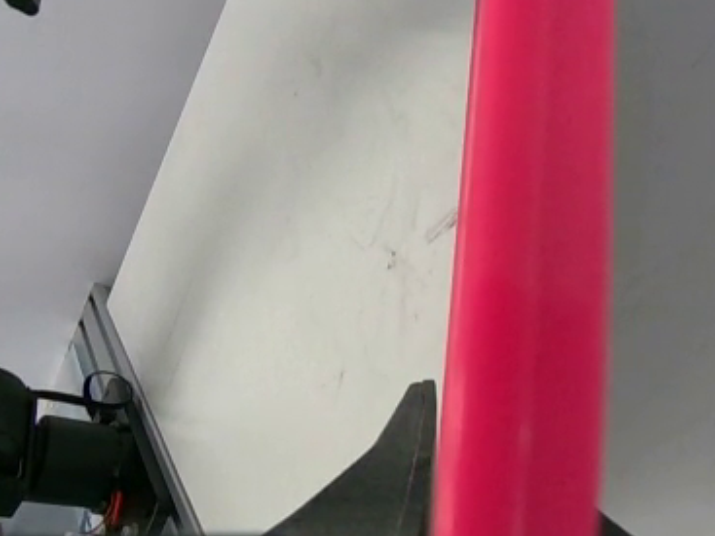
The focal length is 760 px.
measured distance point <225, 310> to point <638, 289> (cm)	35.1
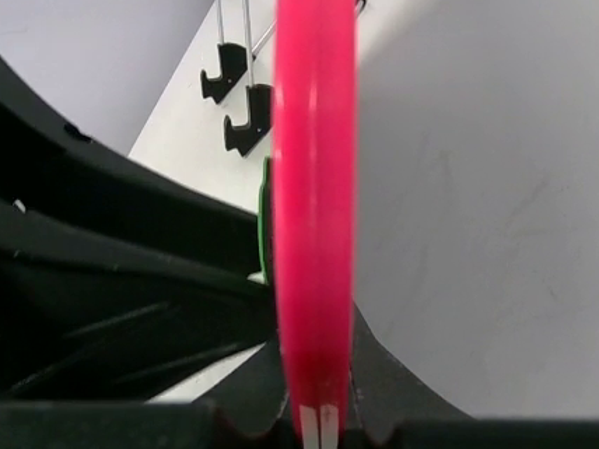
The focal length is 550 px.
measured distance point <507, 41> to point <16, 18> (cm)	70.4
